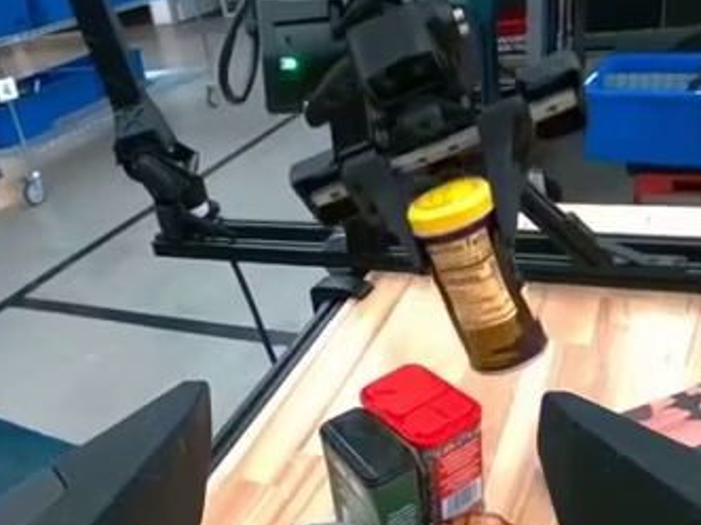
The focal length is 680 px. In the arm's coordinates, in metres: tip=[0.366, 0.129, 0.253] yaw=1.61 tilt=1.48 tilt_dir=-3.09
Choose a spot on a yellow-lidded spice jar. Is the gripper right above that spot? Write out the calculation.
Yellow-lidded spice jar: pixel (476, 279)
Where the gripper would land: below the image
Error right in the image ≈ 0.063 m
Error up in the image ≈ 0.257 m
Image right, in the arm's axes = (cos(yaw), sin(yaw)) = (cos(1.61), sin(1.61)) = (-0.039, 0.999)
Image up, in the arm's axes = (-sin(yaw), cos(yaw)) = (-0.999, -0.039)
Move = error right · image right + error up · image up = 0.063 · (-0.039, 0.999) + 0.257 · (-0.999, -0.039) = (-0.259, 0.053) m
Target = tip + move = (0.366, 0.129) + (-0.259, 0.053) = (0.107, 0.182) m
Distance to move = √((-0.259)² + 0.053²) = 0.264 m
Lined up (within 0.02 m)? 0.264 ≥ 0.02, so no
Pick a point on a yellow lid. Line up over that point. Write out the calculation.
Yellow lid: pixel (450, 205)
Where the gripper would land: below the image
Error right in the image ≈ 0.053 m
Error up in the image ≈ 0.264 m
Image right, in the arm's axes = (cos(yaw), sin(yaw)) = (cos(1.61), sin(1.61)) = (-0.039, 0.999)
Image up, in the arm's axes = (-sin(yaw), cos(yaw)) = (-0.999, -0.039)
Move = error right · image right + error up · image up = 0.053 · (-0.039, 0.999) + 0.264 · (-0.999, -0.039) = (-0.266, 0.043) m
Target = tip + move = (0.366, 0.129) + (-0.266, 0.043) = (0.100, 0.172) m
Distance to move = √((-0.266)² + 0.043²) = 0.269 m
Lined up before the move (within 0.02 m)? 0.269 ≥ 0.02, so no
